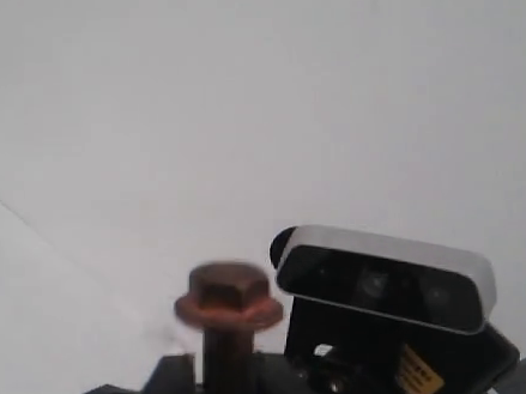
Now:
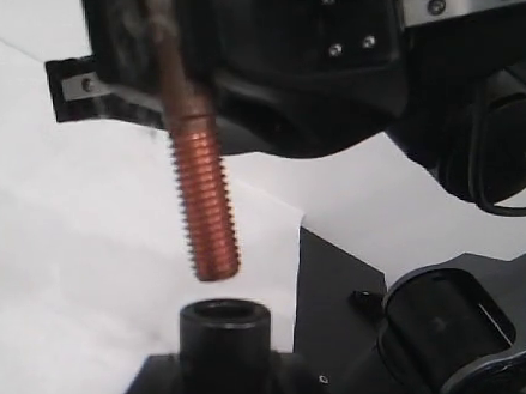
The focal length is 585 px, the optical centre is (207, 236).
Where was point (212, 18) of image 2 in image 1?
moved
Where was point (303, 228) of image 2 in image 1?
hidden
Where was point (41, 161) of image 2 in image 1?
out of view
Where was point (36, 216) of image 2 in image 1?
out of view
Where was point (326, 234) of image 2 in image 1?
hidden
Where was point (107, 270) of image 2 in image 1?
out of view
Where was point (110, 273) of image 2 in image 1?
out of view
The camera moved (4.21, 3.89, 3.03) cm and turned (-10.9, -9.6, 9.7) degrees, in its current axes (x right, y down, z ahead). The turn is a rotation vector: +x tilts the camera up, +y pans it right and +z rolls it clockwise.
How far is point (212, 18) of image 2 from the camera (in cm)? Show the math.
In image 1: it moved, so can't triangulate
Depth by eye ≈ 12.0 cm
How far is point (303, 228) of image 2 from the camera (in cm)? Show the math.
In image 1: hidden, so can't triangulate
Depth by eye ≈ 73.5 cm
